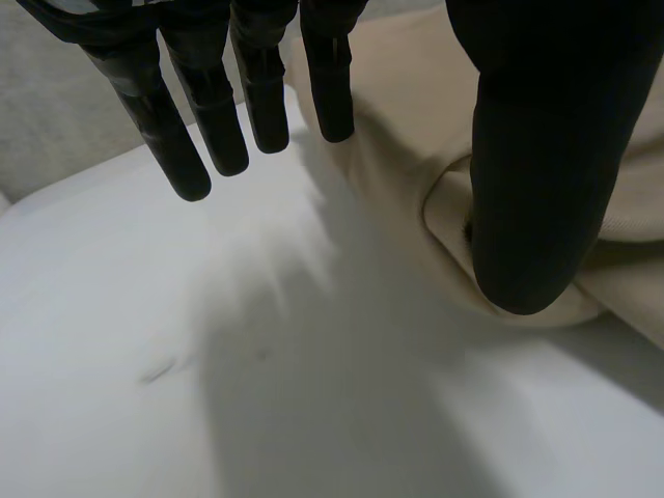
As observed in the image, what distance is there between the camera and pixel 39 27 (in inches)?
21.78

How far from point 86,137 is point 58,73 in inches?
3.68

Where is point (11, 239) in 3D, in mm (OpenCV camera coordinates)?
(-357, -15, 448)

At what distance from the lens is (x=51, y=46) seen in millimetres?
565

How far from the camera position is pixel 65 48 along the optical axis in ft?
1.873

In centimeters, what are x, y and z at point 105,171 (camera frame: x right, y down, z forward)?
(-31.6, -11.2, 56.1)

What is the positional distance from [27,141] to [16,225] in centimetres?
19.9

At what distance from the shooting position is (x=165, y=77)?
2.048 feet

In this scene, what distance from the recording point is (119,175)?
51.7 centimetres

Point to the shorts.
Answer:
(415,125)

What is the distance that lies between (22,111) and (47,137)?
0.143 ft

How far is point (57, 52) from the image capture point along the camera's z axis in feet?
1.870

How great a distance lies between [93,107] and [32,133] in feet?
0.316

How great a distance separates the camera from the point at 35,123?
1.966 ft

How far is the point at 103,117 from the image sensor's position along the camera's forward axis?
0.624 metres
